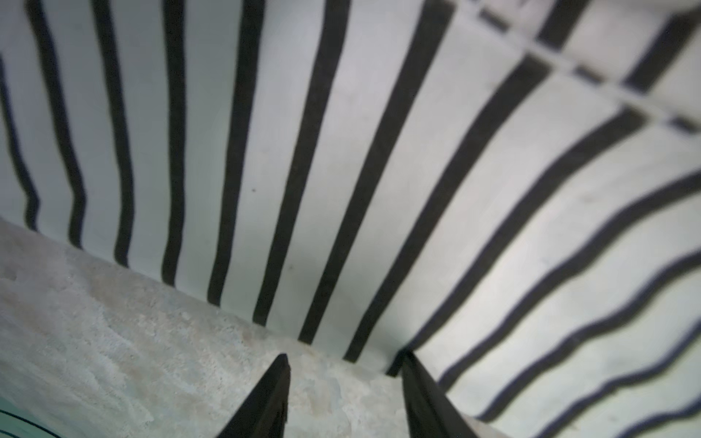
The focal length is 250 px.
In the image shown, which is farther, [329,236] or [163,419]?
[163,419]

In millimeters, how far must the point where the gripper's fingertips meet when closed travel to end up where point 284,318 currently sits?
30

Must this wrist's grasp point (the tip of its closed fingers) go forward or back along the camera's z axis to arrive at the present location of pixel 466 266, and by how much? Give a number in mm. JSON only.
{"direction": "back", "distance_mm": 21}

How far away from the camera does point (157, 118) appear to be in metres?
0.07

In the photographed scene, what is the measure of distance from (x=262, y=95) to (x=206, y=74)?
0.02 metres

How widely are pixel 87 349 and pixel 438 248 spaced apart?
224 mm

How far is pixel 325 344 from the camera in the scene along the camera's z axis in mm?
104

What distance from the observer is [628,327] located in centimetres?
7.0

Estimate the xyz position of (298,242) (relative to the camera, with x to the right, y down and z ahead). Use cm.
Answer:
(-1.7, 0.7, 8.5)

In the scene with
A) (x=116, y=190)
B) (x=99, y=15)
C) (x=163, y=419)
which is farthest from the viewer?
(x=163, y=419)

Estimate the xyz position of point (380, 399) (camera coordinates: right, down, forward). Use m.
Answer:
(0.015, 0.075, 0.112)

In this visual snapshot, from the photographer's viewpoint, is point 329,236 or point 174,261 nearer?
point 329,236

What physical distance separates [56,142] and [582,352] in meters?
0.18

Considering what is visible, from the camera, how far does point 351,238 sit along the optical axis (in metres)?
0.08

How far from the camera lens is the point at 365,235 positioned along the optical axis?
7.8 centimetres

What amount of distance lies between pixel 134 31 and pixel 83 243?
3.78 inches

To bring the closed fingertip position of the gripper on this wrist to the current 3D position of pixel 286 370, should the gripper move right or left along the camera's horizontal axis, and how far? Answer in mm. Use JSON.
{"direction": "left", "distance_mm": 21}

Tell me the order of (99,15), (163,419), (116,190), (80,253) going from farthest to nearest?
(163,419) → (80,253) → (116,190) → (99,15)

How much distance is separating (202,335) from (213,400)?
5.9cm

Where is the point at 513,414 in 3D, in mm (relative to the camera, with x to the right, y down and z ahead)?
(65, 70, 96)

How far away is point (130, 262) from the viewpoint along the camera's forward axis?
4.27 inches

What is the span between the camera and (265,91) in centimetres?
6.3

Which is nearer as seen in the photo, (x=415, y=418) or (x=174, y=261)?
(x=415, y=418)

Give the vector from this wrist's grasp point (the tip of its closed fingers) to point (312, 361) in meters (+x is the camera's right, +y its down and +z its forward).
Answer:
(-0.015, 0.008, 0.016)

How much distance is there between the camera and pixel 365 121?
6.1 centimetres

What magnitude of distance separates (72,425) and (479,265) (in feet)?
1.34

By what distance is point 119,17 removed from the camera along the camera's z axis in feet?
0.20
